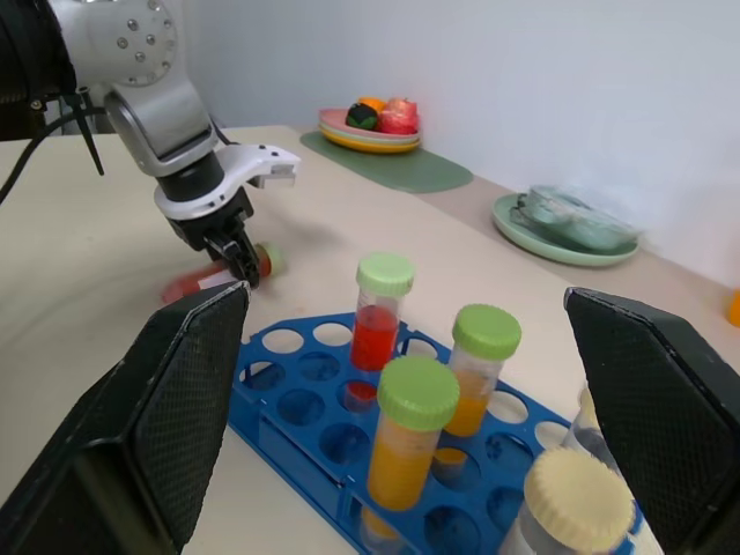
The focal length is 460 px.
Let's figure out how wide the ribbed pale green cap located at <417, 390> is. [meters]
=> Roughly 0.03 m.
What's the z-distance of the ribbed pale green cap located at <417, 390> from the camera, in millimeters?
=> 191 mm or so.
